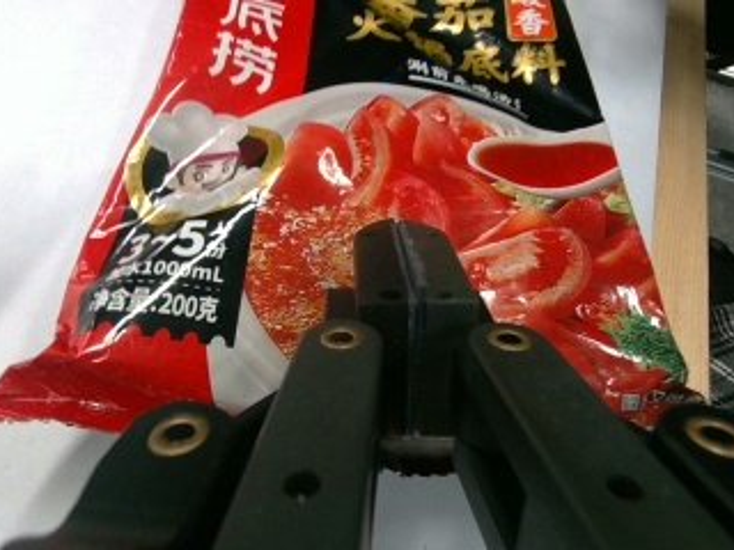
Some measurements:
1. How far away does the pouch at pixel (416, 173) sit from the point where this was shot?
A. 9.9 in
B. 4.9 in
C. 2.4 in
B. 4.9 in
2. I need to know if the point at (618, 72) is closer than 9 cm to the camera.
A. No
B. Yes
A. No
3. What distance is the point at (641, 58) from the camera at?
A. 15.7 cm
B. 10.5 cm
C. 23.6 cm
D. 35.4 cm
C. 23.6 cm
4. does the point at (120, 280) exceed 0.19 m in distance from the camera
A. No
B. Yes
A. No
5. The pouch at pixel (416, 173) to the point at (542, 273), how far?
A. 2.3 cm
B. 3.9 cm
B. 3.9 cm
